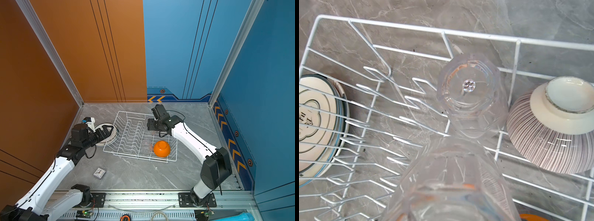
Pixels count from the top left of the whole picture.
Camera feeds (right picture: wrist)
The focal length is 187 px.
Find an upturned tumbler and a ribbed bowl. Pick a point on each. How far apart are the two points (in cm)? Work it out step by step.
Upturned tumbler: pixel (471, 96), depth ≈ 18.8 cm
Ribbed bowl: pixel (562, 128), depth ≈ 18.5 cm
Offset in the image plane ≈ 9.5 cm
Depth offset = 18.8 − 18.5 = 0.3 cm
Straight-line distance = √(offset in the image plane² + depth offset²) = √(9.5² + 0.3²) = 9.5 cm
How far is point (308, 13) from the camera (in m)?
0.47
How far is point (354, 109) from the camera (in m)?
0.37
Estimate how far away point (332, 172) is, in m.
0.36
